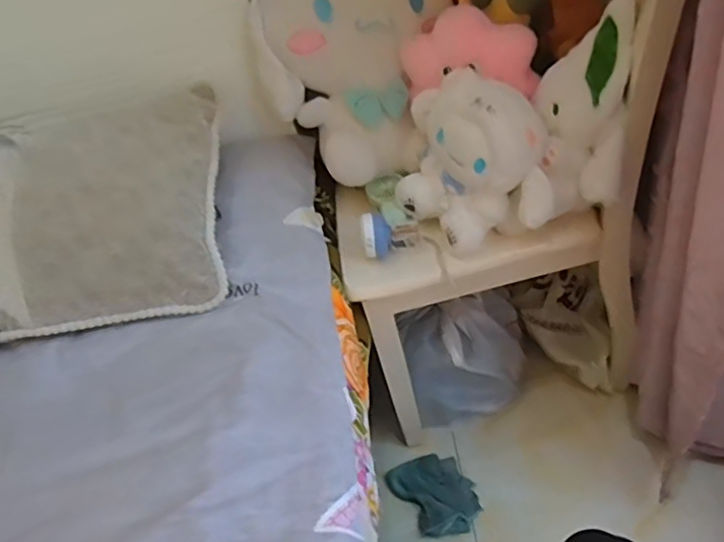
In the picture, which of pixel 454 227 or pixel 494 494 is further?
pixel 494 494

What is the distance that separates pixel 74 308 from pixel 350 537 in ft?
1.378

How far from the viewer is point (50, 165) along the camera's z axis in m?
0.760

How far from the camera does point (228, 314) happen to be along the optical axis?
0.733 m

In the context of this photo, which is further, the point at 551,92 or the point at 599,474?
the point at 599,474

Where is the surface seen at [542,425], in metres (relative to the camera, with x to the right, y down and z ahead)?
(0.332, 0.284, 1.028)

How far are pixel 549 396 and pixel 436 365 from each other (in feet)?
0.835

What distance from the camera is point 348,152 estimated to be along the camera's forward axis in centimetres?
87.5

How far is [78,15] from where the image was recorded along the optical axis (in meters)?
0.905

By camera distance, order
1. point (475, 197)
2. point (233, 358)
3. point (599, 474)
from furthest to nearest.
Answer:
point (599, 474) > point (475, 197) > point (233, 358)

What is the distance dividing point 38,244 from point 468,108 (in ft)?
1.682

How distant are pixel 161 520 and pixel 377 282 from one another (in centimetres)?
40.1

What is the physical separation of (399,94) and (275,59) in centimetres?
17.3

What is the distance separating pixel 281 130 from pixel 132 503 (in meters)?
0.596

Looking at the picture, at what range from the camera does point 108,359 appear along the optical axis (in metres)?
0.711

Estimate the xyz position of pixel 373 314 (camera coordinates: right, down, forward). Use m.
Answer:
(0.020, 0.064, 0.862)

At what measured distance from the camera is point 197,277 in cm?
73.0

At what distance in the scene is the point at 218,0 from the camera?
0.886 meters

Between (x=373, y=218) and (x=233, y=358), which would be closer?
(x=233, y=358)

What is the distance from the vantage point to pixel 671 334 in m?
0.752

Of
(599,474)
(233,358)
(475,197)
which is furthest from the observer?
(599,474)

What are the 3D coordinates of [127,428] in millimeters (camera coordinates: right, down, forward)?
(-234, 164, 639)

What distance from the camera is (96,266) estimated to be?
28.43 inches
